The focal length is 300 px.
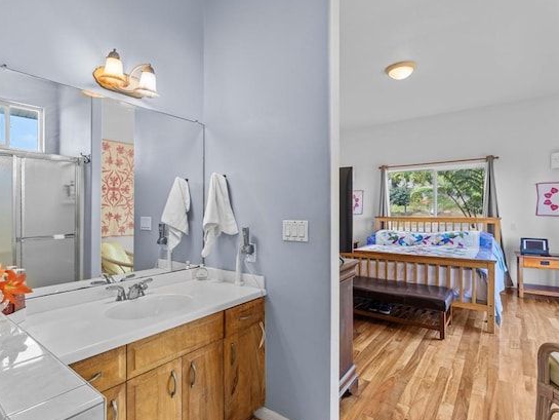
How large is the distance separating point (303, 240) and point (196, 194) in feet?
2.84

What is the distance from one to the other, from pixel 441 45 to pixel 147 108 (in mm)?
2878

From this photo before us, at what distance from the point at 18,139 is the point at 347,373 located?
89.6 inches

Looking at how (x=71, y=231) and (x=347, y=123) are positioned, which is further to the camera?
(x=347, y=123)

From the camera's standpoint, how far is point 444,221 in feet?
17.0

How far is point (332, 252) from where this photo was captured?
1.61 m

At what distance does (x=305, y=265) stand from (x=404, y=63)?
278 centimetres

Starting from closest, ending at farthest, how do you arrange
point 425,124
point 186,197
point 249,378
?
1. point 249,378
2. point 186,197
3. point 425,124

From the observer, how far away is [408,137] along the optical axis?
555cm

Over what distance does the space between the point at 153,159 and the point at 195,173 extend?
296mm

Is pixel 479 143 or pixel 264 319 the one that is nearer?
pixel 264 319

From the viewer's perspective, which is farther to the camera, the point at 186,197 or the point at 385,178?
the point at 385,178

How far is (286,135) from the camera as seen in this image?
1.73 meters

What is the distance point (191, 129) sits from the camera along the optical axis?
2.04 meters

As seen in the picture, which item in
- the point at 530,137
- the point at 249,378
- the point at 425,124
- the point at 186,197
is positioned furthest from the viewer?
the point at 425,124

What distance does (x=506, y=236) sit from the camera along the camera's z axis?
15.6 ft

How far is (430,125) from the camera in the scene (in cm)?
534

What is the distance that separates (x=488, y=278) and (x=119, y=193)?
3.54 metres

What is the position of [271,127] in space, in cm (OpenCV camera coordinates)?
(-5, -49, 179)

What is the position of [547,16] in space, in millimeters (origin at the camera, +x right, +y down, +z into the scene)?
(2230, -1609, 2549)

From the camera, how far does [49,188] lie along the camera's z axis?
1.42m

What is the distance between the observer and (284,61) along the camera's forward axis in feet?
5.71

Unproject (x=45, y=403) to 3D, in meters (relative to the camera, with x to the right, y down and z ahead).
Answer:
(-0.35, 0.29, 0.44)
